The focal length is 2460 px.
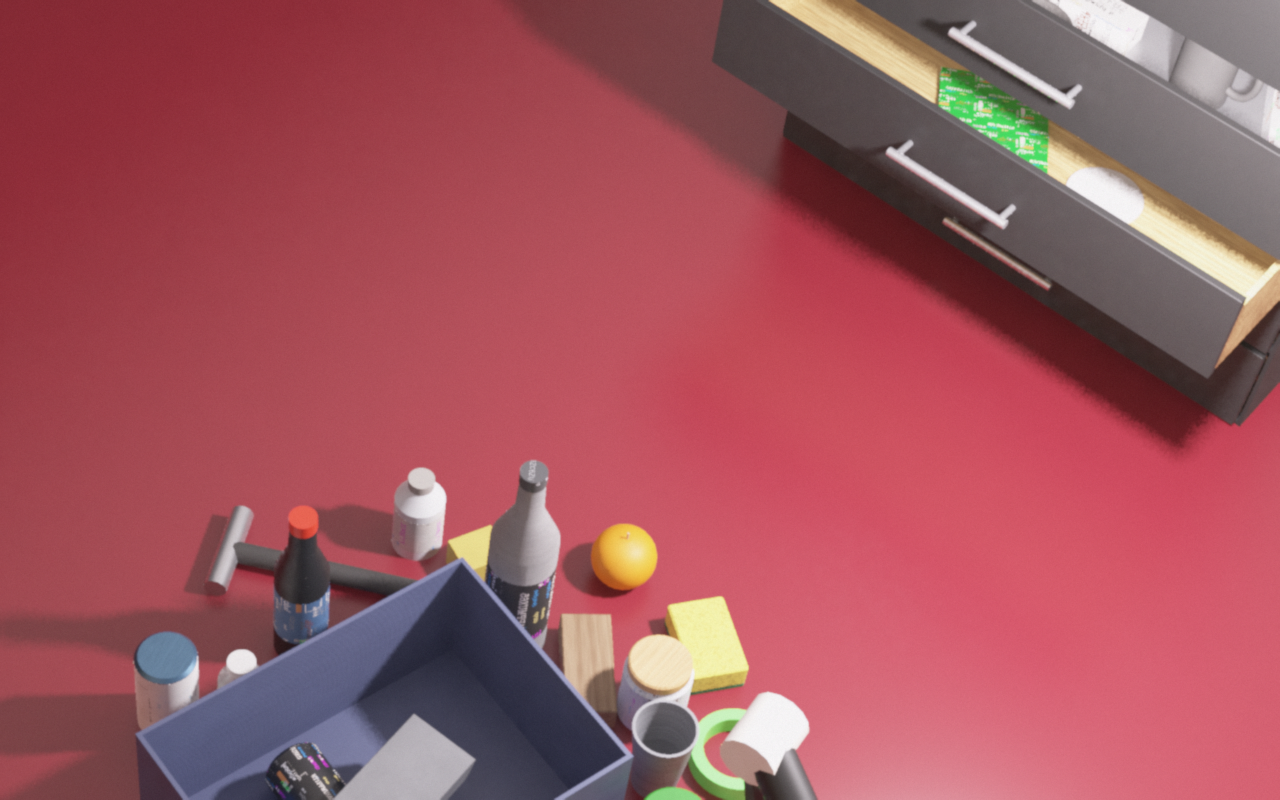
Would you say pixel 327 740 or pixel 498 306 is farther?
pixel 498 306

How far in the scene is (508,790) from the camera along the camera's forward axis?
265.0cm

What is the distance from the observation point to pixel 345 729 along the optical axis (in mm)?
2675

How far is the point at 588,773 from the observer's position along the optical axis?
259.8 centimetres

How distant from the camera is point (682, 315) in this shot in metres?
3.130

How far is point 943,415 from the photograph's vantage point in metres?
3.073

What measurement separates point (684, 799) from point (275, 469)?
26.47 inches

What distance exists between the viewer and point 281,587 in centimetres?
262.6

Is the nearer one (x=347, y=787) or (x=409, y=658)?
(x=347, y=787)

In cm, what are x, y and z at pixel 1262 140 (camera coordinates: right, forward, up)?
(67.1, 264.8, 28.0)

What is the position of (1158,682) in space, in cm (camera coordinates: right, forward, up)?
(60.1, 284.8, -32.8)

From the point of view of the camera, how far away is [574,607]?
2.819m

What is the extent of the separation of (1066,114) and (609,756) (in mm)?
905

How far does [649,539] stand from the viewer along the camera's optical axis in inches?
110.98

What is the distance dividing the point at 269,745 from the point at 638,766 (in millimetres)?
397

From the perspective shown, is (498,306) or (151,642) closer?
(151,642)

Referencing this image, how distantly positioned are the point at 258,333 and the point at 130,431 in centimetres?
21.6
